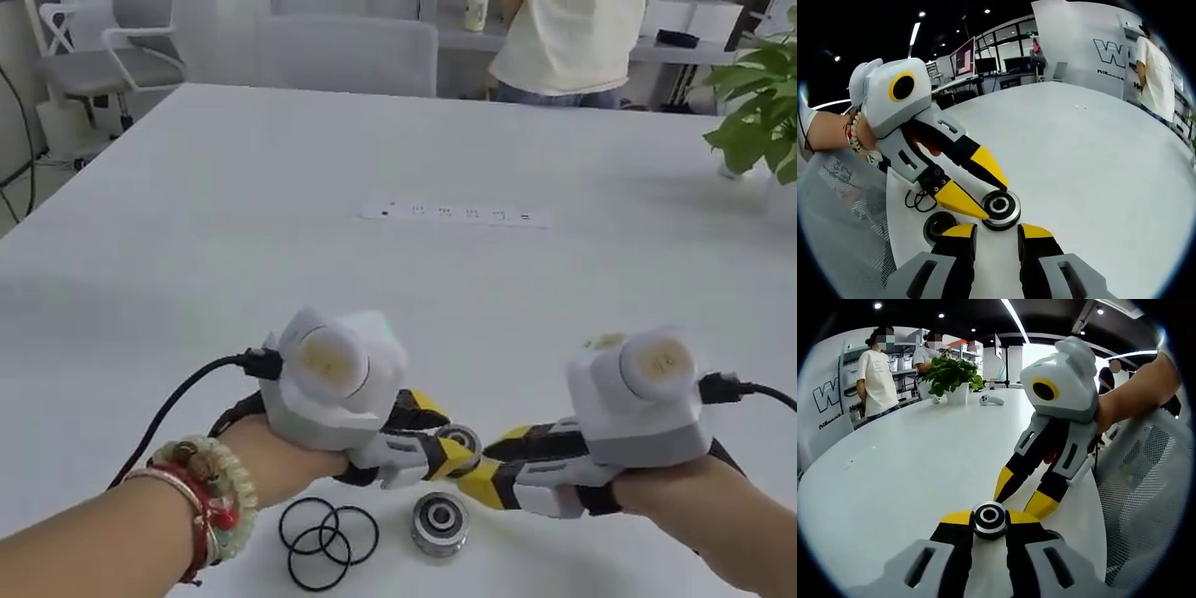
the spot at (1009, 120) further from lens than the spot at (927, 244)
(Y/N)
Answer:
Y
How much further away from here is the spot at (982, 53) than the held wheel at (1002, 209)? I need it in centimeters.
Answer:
313
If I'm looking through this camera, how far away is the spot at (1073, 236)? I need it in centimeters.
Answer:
10
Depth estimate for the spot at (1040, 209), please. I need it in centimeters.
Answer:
13
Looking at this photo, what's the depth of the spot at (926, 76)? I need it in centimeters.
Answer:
10
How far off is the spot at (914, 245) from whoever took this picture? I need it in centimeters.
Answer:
11
